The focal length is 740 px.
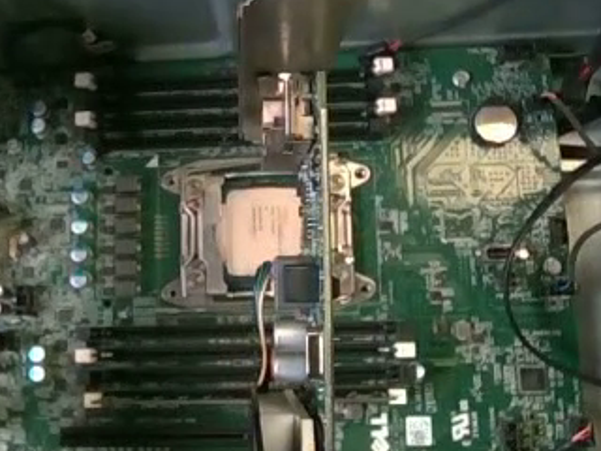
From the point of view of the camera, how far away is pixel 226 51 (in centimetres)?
37.3

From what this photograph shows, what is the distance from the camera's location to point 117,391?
13.55 inches

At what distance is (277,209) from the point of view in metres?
0.359

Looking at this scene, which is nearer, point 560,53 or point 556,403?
point 556,403

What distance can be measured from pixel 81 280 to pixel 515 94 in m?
0.232

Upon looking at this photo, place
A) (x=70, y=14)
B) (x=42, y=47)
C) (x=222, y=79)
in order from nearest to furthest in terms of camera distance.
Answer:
(x=70, y=14)
(x=42, y=47)
(x=222, y=79)

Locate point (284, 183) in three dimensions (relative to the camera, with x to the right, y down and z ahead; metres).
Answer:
(-0.008, -0.021, 0.361)

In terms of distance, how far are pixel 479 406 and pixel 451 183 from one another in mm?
106

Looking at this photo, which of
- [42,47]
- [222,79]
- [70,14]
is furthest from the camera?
[222,79]

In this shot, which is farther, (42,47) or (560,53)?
(560,53)

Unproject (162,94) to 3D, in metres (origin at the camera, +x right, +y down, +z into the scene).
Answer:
(-0.071, -0.067, 0.372)

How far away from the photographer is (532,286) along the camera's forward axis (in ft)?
1.190

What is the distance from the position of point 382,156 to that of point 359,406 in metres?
0.120

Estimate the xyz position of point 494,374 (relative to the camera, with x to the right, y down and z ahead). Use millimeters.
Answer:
(89, 69, 357)

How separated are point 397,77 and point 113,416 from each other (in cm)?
21.7

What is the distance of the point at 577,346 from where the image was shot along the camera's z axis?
36.0cm

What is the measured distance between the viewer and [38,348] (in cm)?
34.6

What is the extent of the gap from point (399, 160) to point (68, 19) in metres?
0.171

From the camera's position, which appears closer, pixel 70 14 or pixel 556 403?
pixel 70 14

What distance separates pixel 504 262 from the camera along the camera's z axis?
36.3 centimetres

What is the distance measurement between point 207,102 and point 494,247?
0.509ft

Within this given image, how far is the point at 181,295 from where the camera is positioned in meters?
0.358

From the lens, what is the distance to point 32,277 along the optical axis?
36.0 centimetres
